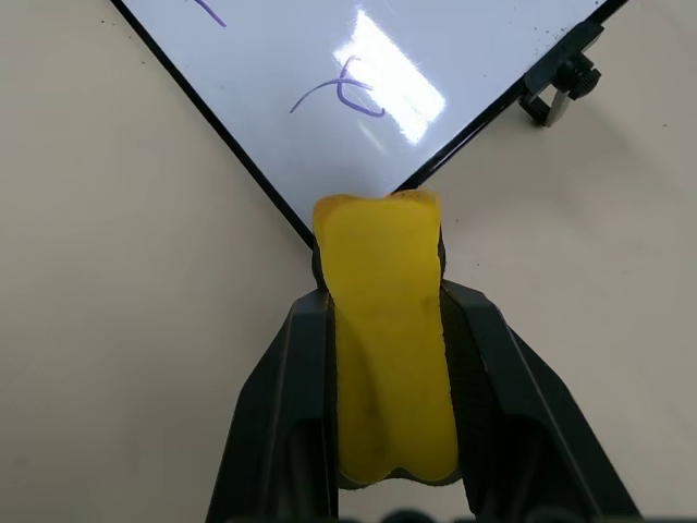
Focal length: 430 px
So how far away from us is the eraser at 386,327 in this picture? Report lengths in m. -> 0.085 meters
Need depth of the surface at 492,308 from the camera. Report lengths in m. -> 0.078 meters
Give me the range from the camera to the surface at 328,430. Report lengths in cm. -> 6.2 centimeters
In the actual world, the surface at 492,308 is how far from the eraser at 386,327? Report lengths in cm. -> 2.0 centimeters
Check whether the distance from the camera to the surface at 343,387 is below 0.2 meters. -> Yes
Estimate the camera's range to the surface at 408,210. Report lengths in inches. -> 3.7 inches
